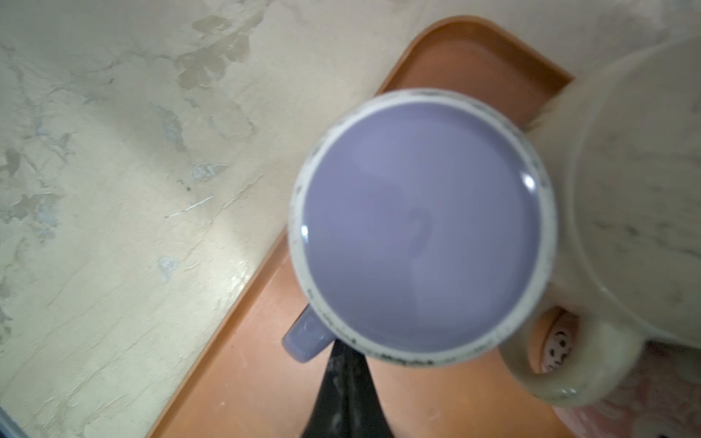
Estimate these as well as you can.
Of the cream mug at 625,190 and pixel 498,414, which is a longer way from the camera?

Pixel 498,414.

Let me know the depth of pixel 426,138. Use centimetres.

6.9 centimetres.

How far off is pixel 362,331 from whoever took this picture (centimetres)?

7.1 centimetres.

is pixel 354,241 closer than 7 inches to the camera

Yes.

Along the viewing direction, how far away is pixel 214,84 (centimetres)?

17.3 centimetres.

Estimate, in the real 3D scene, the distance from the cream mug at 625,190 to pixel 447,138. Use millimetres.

51 millimetres.

